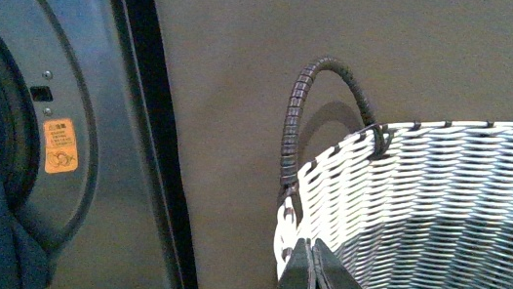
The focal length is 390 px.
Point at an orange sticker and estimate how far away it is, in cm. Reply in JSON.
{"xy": [60, 144], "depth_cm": 41.1}
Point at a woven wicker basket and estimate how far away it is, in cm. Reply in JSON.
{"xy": [451, 219], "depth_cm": 45.8}
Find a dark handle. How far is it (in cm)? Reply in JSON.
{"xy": [332, 63], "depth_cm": 31.7}
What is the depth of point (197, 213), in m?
0.48
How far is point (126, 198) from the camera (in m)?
0.44
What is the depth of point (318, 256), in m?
0.09
